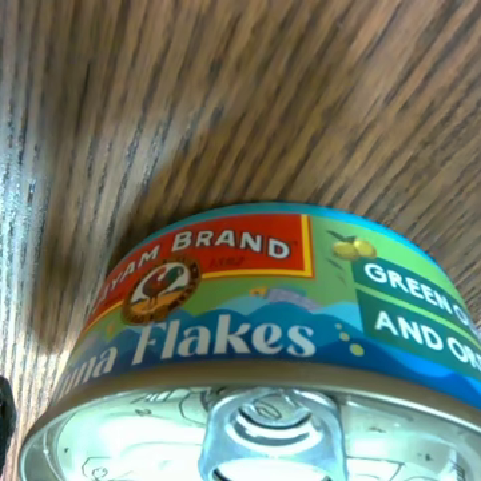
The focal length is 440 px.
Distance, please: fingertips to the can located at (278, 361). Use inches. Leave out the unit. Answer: 1.9
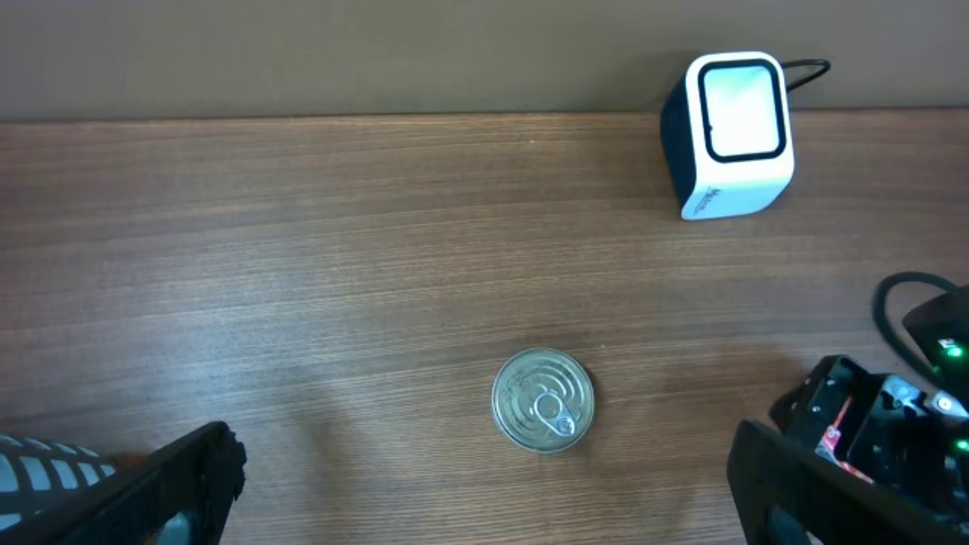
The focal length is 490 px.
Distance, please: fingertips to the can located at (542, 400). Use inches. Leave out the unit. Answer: 10.8
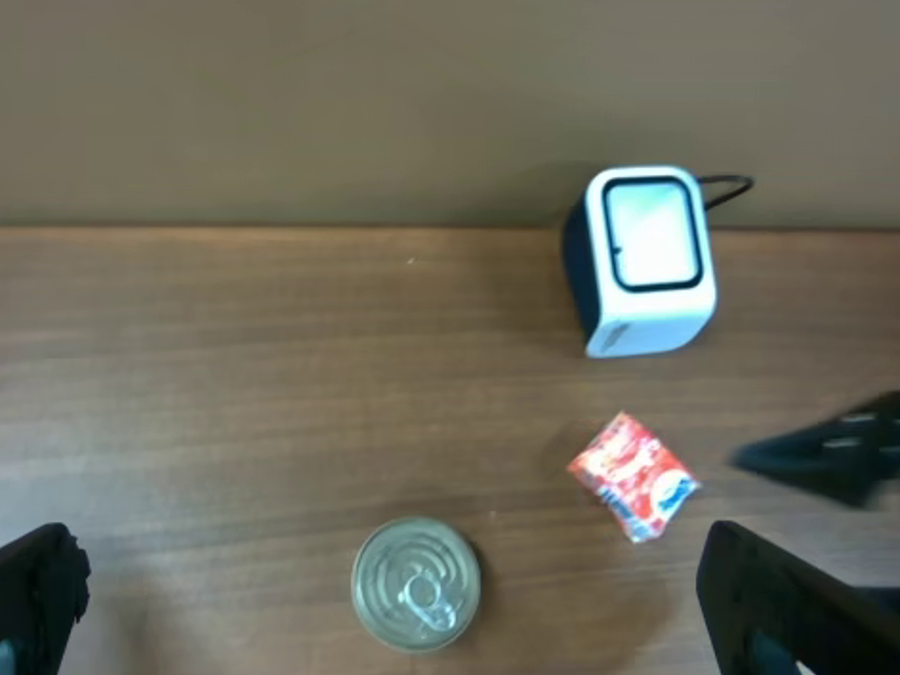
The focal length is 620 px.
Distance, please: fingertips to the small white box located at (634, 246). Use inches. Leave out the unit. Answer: 15.4
